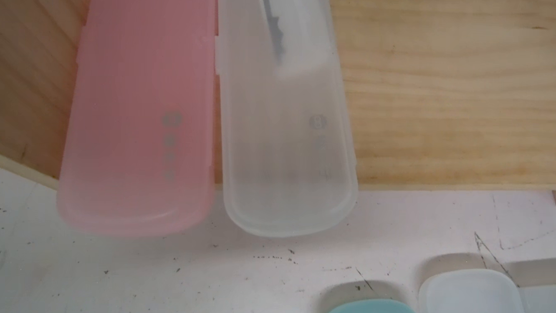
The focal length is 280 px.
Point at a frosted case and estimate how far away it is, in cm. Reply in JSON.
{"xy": [290, 188], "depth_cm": 15.3}
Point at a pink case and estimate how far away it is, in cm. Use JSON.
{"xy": [137, 167], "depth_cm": 14.8}
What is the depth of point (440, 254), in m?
0.234
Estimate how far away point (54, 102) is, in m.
0.155
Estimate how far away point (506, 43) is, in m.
0.221
